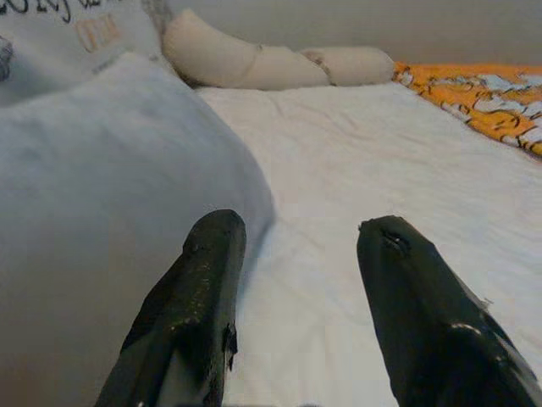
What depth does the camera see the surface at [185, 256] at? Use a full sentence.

From the viewpoint of this photo, the surface at [185, 256] is 77 mm away.

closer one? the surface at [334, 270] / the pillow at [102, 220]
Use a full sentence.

Out of the surface at [334, 270] and the pillow at [102, 220], closest to the camera is the pillow at [102, 220].

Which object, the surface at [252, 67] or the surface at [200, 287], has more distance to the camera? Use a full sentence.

Comparing the surface at [252, 67] with the surface at [200, 287], the object at greater depth is the surface at [252, 67].

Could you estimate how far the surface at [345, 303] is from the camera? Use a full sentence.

Looking through the camera, the surface at [345, 303] is about 346 mm away.

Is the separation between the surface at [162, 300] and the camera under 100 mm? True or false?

True

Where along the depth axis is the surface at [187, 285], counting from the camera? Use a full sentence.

The surface at [187, 285] sits 66 mm from the camera.

